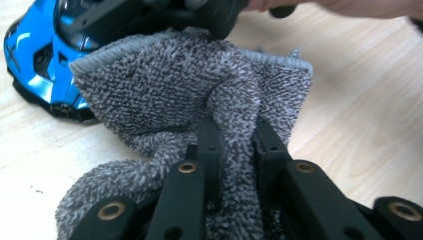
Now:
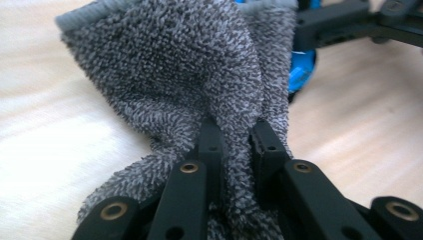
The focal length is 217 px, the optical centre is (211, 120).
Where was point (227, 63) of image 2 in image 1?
moved
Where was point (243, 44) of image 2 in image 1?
moved
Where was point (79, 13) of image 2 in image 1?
moved
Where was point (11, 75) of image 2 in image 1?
out of view
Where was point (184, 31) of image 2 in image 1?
moved
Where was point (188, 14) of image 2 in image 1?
moved
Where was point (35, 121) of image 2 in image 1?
out of view
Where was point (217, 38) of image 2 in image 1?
moved
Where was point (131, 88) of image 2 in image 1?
moved
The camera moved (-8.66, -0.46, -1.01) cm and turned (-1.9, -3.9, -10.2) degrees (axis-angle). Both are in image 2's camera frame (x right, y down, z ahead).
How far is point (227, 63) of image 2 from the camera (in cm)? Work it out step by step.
In image 1: it moved, so can't triangulate
Depth ≈ 8.1 cm
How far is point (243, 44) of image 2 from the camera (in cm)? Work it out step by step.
In image 1: it moved, so can't triangulate
Depth ≈ 8.1 cm
